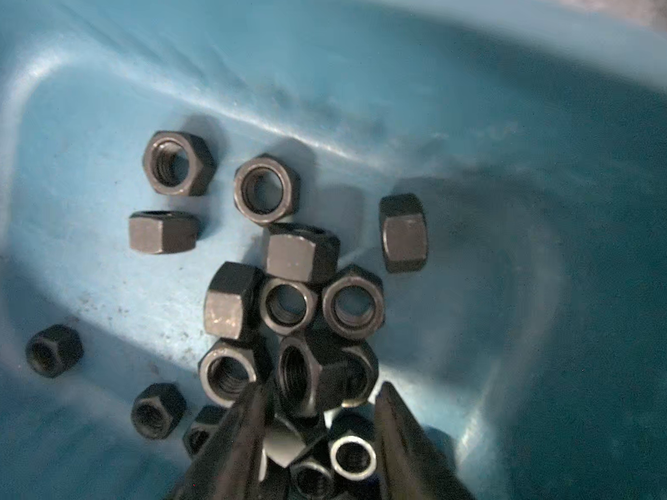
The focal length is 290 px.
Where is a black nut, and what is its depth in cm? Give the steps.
Pixel: (159, 405)
Edges: (139, 394), (176, 425)
Apparent span = √((176 - 139)² + (425 - 394)²) = 48 px
True span ≈ 1.9 cm
Distance from the camera = focal length × true span / apparent span = 290 × 1.9 / 48 = 11.5 cm
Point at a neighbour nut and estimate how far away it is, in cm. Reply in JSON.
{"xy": [162, 232], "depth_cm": 9.3}
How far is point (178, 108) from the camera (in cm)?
10.4
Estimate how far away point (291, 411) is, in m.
0.09
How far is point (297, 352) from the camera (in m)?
0.10
